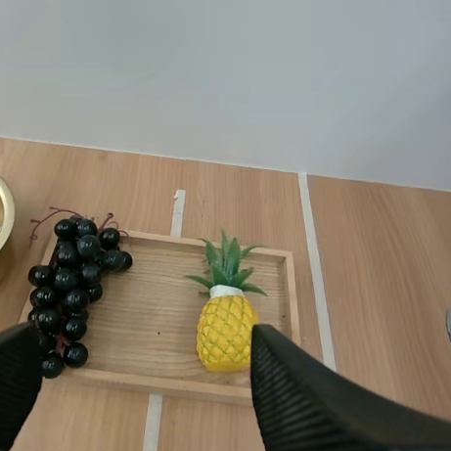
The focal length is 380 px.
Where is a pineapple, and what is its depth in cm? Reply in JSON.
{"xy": [228, 318], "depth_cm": 31.9}
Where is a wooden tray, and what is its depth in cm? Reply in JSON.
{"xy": [139, 339], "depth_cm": 36.0}
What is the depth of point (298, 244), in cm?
45.5
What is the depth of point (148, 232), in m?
0.446
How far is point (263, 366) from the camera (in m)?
0.102
